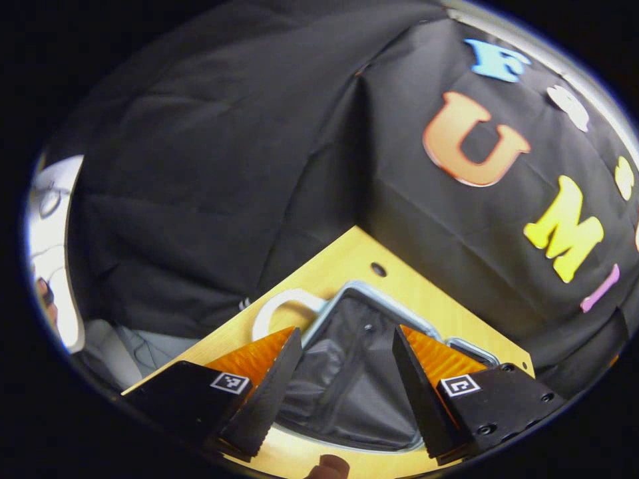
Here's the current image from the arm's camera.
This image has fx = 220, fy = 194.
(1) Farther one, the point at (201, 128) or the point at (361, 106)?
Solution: the point at (361, 106)
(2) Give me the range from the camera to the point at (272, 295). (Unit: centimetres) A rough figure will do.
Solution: 30 cm
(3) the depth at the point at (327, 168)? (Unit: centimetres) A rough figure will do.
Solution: 64 cm
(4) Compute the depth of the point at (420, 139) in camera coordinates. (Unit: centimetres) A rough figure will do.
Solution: 49 cm
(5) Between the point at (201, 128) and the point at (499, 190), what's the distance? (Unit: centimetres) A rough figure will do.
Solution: 83 cm
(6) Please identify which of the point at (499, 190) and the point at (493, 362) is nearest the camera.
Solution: the point at (493, 362)
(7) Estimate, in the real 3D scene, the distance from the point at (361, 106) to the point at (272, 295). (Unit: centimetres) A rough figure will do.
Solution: 62 cm
